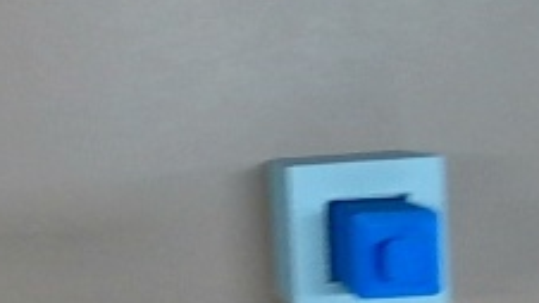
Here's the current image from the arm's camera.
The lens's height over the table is 61.1 cm.
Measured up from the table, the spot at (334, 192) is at 7.7 cm.
